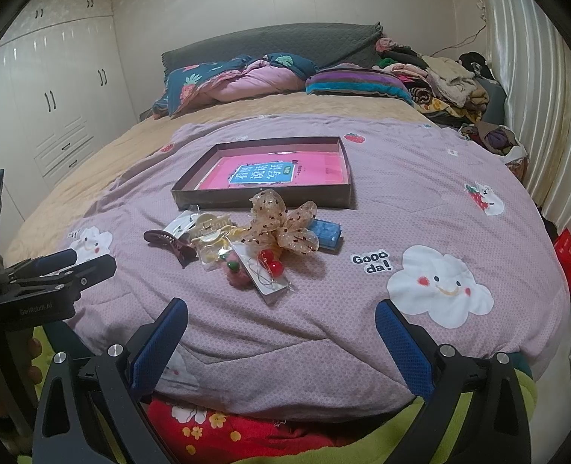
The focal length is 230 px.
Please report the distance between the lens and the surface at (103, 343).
22.2 cm

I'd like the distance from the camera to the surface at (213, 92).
120.5 cm

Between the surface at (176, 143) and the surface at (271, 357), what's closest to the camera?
the surface at (271, 357)

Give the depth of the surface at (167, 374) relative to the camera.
22.7 cm

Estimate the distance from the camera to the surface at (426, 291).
22.0 cm

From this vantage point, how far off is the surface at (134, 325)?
22.8 cm

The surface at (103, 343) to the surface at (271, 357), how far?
24.6 cm

